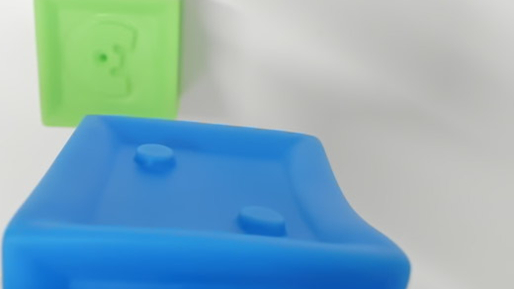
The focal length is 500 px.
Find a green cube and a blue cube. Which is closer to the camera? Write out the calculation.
Green cube: at (109, 39), depth ≈ 19.6 cm
Blue cube: at (130, 244), depth ≈ 6.9 cm
Depths: 6.9 < 19.6
Closer to the camera: blue cube
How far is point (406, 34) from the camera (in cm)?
24.4
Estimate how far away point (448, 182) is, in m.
0.27
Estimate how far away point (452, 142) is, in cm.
26.0
